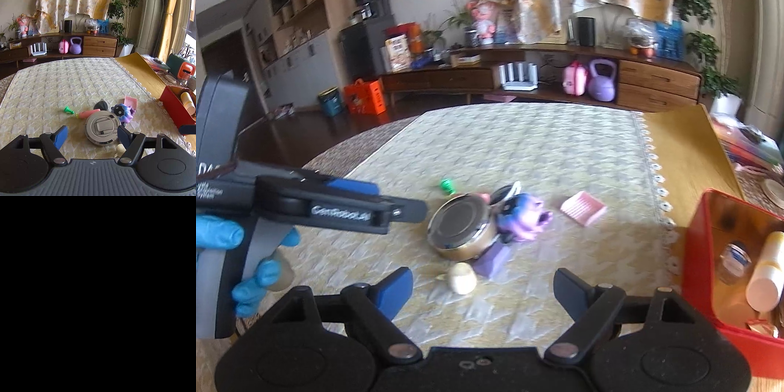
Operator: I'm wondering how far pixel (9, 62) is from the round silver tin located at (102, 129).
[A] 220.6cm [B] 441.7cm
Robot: A
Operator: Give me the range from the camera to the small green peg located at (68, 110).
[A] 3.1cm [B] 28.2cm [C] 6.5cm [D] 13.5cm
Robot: B
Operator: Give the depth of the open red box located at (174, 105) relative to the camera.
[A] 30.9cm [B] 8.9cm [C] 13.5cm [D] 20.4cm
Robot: A
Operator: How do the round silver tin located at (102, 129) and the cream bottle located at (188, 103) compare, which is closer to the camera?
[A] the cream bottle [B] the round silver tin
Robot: B
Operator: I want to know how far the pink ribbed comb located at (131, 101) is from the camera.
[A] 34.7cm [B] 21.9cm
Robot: A
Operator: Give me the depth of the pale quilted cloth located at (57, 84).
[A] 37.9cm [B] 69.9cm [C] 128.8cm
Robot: A
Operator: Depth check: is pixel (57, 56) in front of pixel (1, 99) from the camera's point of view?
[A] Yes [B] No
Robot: B
